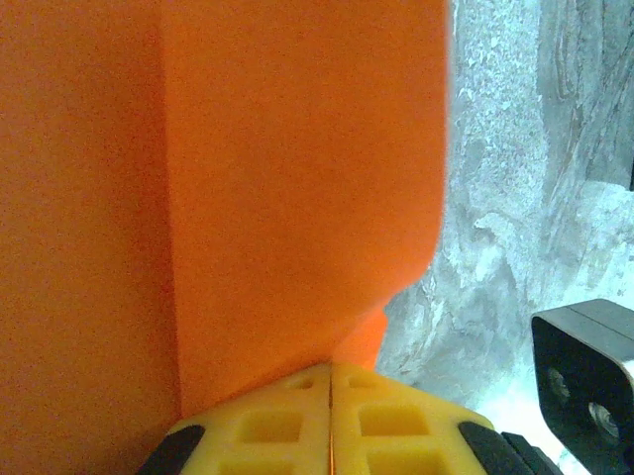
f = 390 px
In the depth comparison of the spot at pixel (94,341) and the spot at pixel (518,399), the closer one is the spot at pixel (94,341).
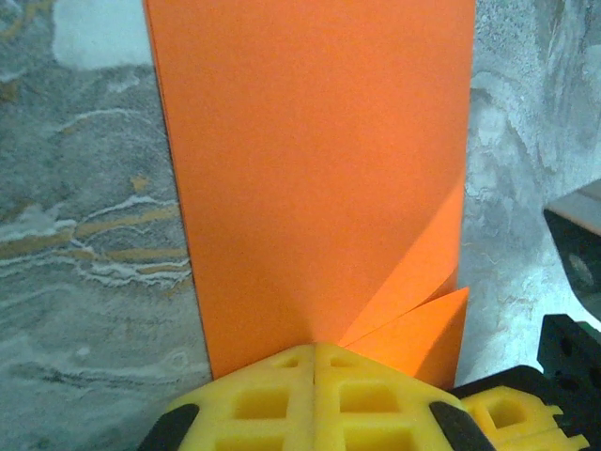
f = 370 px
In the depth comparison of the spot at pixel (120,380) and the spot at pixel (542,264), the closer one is the spot at pixel (120,380).
